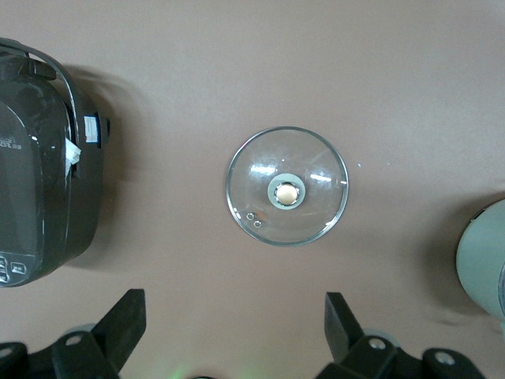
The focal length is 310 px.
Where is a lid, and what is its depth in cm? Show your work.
Location: (286, 181)
Endpoints: (226, 185), (347, 185)
Size in pixels = 347 − 226 = 121 px
Physical size ≈ 24.0 cm
Distance = focal length × physical size / size in pixels = 310 × 24.0 / 121 = 61.5 cm
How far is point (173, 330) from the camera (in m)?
0.687
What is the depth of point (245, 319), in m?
0.670
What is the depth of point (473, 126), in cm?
57.1
